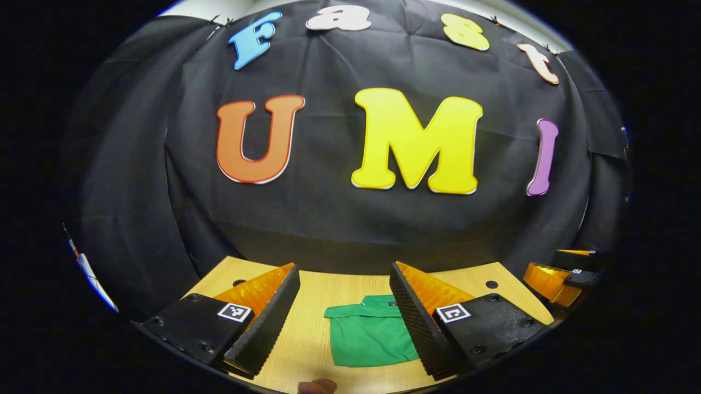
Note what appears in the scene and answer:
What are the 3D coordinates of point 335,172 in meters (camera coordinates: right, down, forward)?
(-0.031, -0.072, 0.398)

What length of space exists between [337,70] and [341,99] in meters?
0.096

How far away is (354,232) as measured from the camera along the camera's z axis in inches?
17.76

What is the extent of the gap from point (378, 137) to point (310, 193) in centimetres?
21.9

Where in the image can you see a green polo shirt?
(369, 336)

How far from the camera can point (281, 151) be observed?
15.25 inches

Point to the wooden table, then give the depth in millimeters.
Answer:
(312, 311), 394 millimeters

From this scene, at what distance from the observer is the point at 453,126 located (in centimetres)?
34.0

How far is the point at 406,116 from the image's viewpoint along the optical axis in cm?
34.6

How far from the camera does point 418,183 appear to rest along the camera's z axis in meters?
0.400

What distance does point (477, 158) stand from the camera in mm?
370

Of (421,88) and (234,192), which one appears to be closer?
(421,88)

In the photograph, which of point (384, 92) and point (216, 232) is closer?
point (384, 92)

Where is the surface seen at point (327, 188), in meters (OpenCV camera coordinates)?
(-0.051, -0.030, 0.412)

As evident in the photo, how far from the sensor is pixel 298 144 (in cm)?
38.0

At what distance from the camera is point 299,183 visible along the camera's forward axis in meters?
0.410

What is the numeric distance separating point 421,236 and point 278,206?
405mm

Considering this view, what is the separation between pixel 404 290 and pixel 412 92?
0.437 metres
